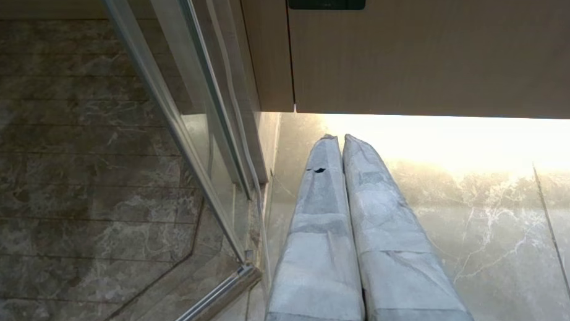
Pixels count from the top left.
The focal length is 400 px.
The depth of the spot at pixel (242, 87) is 57.7 centimeters.
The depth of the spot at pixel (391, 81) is 62.2 centimeters.
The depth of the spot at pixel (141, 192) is 83.8 centimeters.
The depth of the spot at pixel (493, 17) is 51.3 centimeters.
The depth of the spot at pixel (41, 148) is 91.8 centimeters.
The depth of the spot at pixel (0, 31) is 116.2 centimeters.
